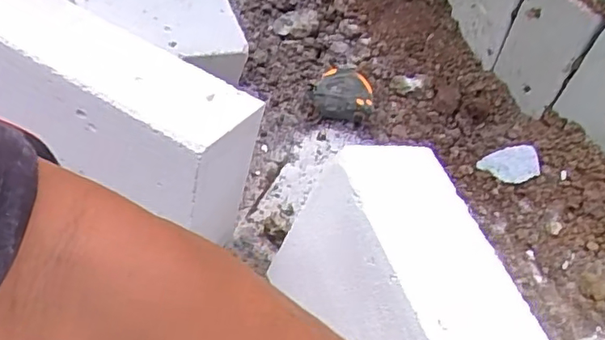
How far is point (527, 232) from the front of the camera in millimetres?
680

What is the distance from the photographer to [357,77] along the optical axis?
2.500 ft

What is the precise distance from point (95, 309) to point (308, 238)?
339mm

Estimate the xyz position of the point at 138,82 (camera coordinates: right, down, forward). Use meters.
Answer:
(-0.147, -0.078, 0.516)

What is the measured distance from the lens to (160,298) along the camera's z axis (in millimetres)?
190

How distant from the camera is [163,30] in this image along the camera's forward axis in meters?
0.699

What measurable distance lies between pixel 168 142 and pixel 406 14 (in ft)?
1.680

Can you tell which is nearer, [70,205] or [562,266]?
[70,205]

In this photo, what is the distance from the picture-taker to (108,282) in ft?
0.597

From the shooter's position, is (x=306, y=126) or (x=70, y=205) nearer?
(x=70, y=205)

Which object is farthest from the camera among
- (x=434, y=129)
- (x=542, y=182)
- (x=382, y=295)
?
(x=434, y=129)

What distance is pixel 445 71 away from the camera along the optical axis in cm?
82.2

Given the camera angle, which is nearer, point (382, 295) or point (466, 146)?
point (382, 295)

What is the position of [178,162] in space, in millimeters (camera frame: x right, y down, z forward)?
(-105, -6, 486)

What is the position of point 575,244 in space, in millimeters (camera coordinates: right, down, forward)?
(321, 88, 677)

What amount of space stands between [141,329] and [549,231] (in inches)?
23.74

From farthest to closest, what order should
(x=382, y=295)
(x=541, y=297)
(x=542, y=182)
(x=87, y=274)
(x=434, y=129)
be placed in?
(x=434, y=129), (x=542, y=182), (x=541, y=297), (x=382, y=295), (x=87, y=274)

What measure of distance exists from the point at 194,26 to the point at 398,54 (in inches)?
12.09

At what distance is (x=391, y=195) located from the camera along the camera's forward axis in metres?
0.443

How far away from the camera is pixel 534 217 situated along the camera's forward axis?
2.274ft

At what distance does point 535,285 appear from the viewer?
647mm

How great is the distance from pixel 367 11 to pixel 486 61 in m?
0.201

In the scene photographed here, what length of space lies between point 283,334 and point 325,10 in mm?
777
